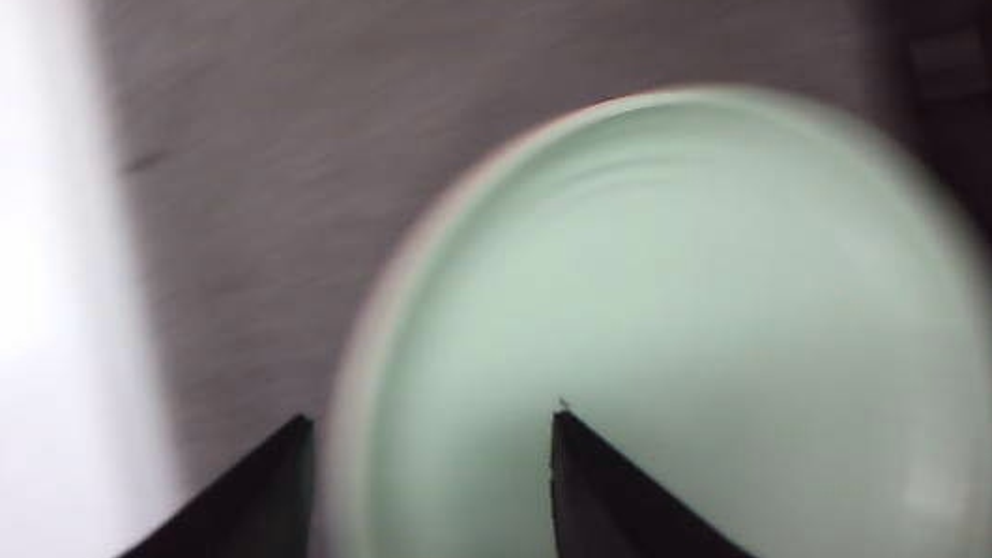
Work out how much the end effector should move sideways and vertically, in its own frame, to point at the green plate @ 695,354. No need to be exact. 8 cm right, 5 cm down
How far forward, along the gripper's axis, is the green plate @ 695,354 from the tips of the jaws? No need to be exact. about 12 cm
